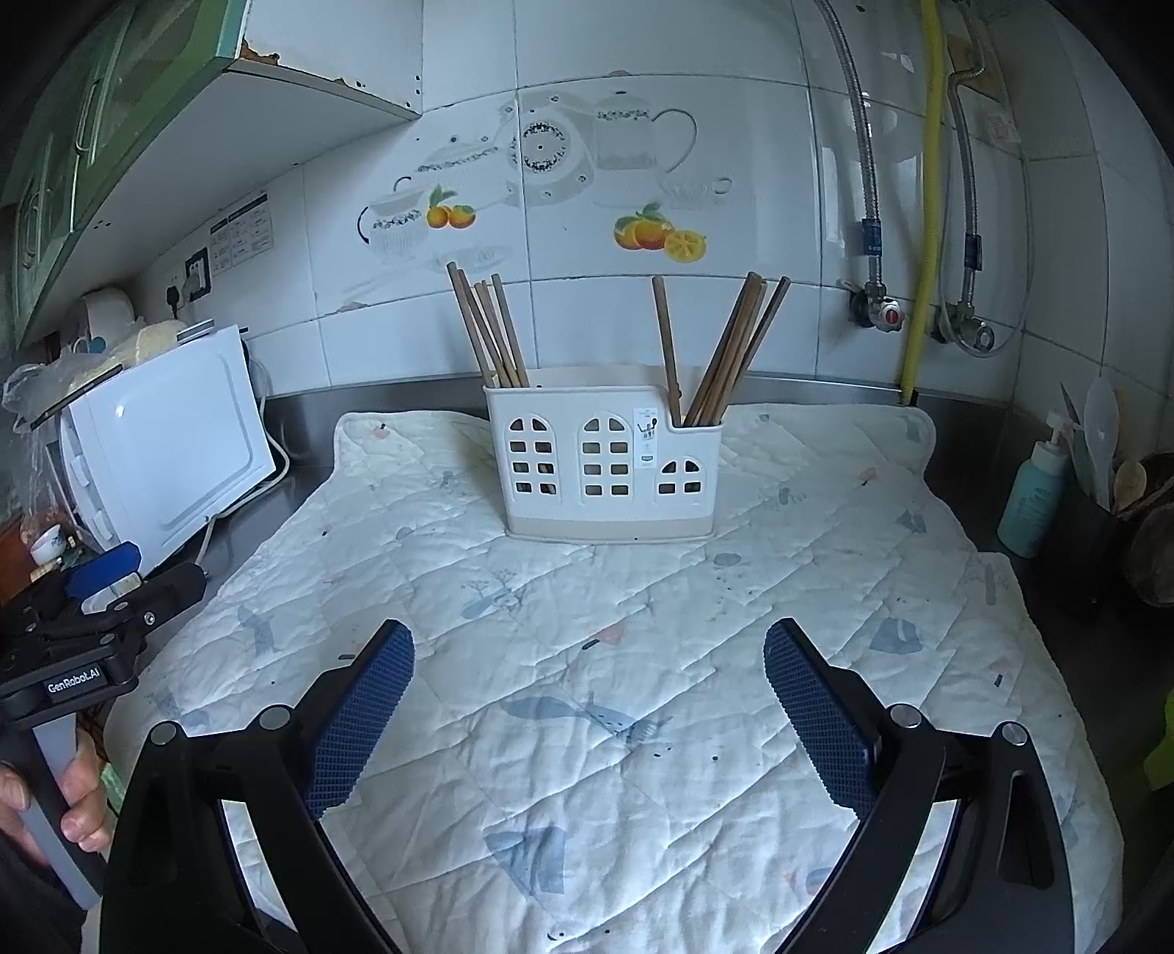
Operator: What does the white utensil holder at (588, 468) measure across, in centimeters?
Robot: 18.9 centimeters, roughly.
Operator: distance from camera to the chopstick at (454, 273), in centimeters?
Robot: Estimated at 30.3 centimeters.
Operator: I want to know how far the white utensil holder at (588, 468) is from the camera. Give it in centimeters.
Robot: It's about 37.4 centimeters away.
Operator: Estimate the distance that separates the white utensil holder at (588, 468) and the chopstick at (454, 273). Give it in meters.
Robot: Roughly 0.192 meters in a straight line.
